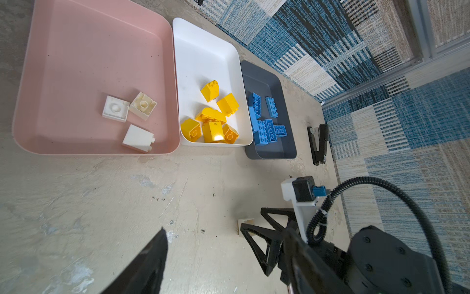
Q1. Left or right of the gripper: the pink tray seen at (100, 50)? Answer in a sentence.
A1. In the photo, the pink tray seen at (100, 50) is found to the left of the gripper.

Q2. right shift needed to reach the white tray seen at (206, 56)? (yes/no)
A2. no

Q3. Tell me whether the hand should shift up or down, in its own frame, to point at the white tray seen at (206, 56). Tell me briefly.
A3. It's up.

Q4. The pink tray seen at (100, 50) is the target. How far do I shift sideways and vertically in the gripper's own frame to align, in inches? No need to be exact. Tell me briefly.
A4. The gripper should go 8 in left and 4 in up.

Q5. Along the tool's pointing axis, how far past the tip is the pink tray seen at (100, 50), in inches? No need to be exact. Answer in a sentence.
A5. The gripper's remaining advance to be level with the pink tray seen at (100, 50) is 10 in.

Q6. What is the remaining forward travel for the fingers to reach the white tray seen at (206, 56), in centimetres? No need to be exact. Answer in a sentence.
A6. The fingertips would come level with the white tray seen at (206, 56) after a forward move of 42 cm.

